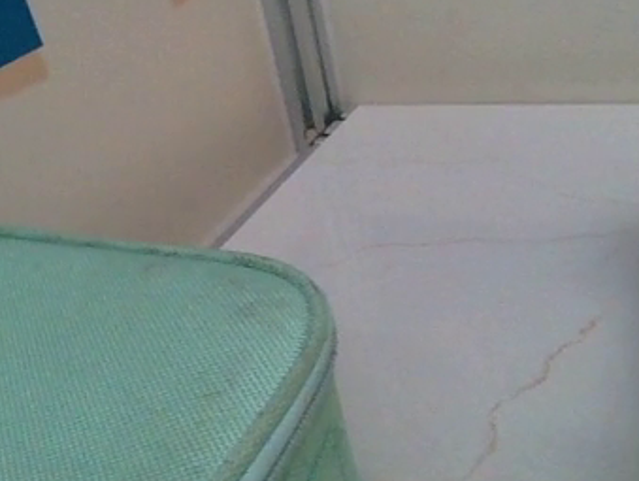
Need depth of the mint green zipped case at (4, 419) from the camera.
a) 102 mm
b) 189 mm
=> b
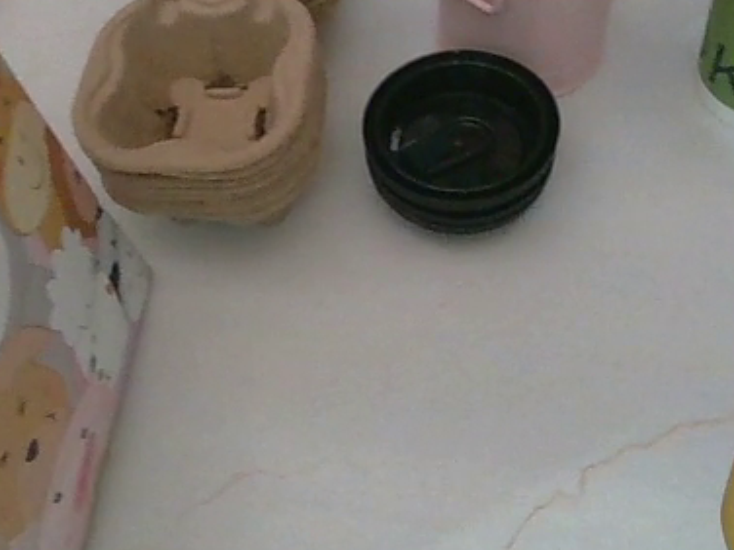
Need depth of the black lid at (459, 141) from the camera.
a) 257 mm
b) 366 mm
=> b
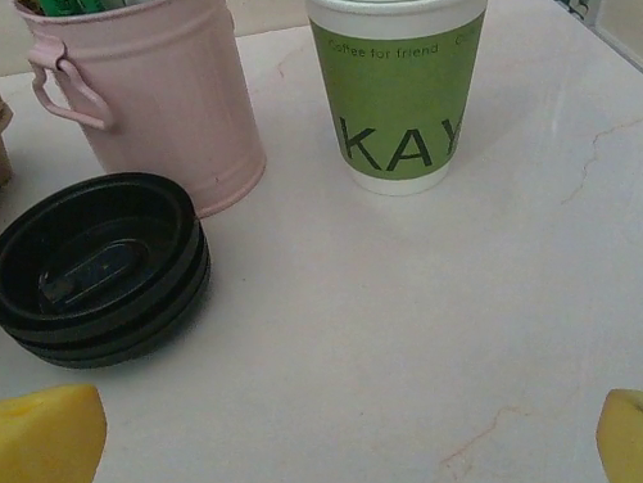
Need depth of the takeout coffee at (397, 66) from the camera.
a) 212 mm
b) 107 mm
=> a
